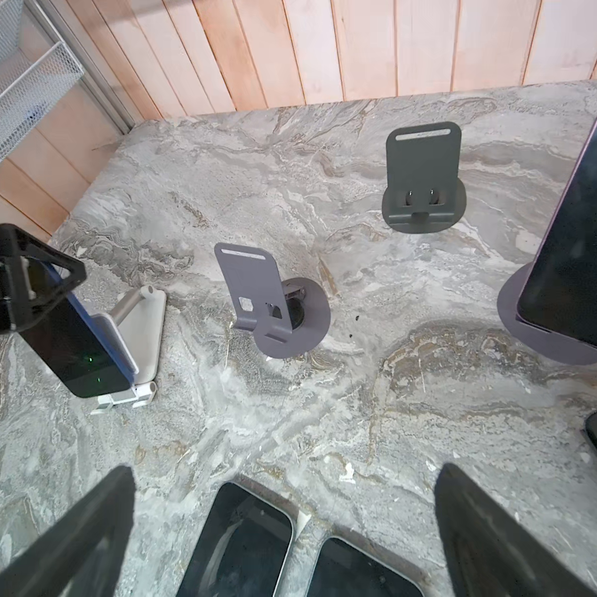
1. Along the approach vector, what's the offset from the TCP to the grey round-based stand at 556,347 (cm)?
Around 14.3 cm forward.
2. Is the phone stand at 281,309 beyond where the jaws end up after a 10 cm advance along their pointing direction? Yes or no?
Yes.
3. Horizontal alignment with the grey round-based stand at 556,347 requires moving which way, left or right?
Right, as far as I can tell.
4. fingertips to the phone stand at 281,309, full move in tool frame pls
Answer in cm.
Move 0.2 cm right, 4.8 cm down and 17.8 cm forward.
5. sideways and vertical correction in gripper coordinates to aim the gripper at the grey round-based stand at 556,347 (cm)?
Move 20.9 cm right and 6.0 cm down.
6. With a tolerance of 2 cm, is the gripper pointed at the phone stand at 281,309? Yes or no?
No.
